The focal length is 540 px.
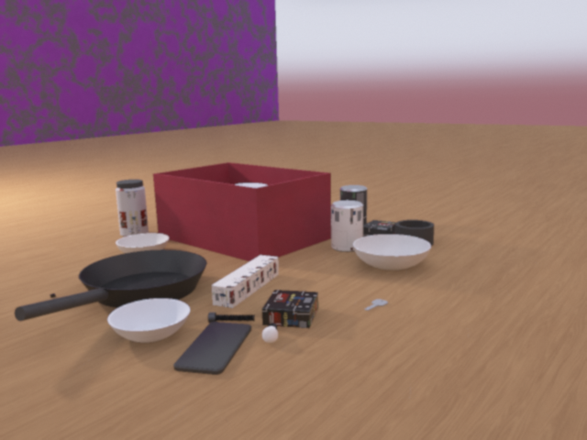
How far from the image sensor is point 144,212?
4.722ft

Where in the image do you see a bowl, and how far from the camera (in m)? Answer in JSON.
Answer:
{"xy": [149, 319], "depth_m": 0.894}

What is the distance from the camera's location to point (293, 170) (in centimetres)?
141.3

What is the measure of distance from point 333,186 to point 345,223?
0.883 metres

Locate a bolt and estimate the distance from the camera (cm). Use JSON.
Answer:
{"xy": [229, 317], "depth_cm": 88.7}

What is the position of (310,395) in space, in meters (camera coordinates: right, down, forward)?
(0.021, 0.220, 0.677)

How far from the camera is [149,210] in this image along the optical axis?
5.796 feet

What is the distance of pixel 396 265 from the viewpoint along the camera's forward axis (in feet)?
3.584

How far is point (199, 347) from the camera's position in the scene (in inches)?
31.17

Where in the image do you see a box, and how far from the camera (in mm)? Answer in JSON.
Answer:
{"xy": [244, 281], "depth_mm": 986}

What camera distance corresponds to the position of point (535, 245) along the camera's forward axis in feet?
4.205

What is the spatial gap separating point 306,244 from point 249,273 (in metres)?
0.316

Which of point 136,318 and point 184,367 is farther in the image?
point 136,318

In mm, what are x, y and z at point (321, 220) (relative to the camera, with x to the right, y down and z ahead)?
(69, 1, 1337)

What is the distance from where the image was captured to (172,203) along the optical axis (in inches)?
53.66

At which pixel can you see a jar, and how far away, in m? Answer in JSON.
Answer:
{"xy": [131, 207], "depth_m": 1.412}

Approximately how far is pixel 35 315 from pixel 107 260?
12.42 inches

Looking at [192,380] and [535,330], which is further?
[535,330]

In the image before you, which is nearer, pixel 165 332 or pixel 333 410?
pixel 333 410

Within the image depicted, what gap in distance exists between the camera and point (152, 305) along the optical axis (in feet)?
2.974

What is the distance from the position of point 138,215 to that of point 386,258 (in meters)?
0.692
